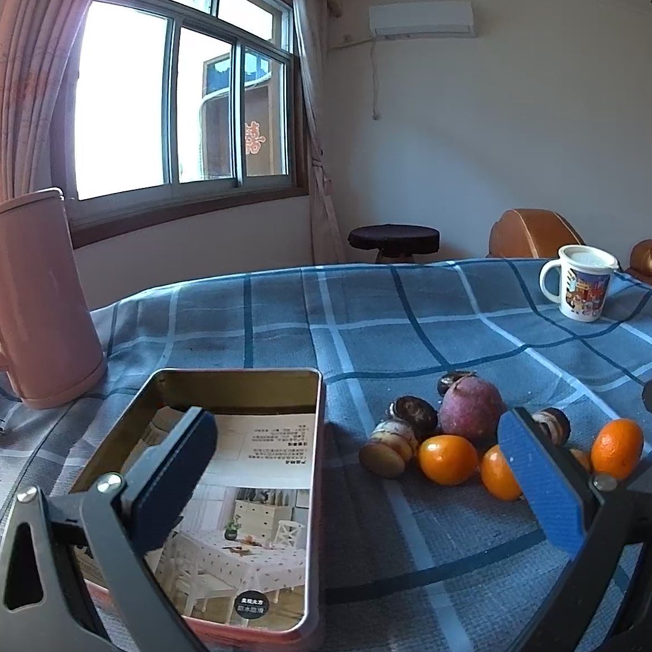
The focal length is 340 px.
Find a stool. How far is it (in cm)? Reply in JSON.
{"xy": [394, 241], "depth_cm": 206.6}
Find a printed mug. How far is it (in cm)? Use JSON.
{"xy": [581, 283], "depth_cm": 41.1}
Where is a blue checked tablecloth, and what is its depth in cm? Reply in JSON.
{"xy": [422, 333], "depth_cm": 41.1}
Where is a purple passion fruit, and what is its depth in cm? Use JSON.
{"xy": [472, 405], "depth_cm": 21.9}
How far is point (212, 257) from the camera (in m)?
1.514
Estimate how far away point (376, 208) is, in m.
2.552
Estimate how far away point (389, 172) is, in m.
2.416
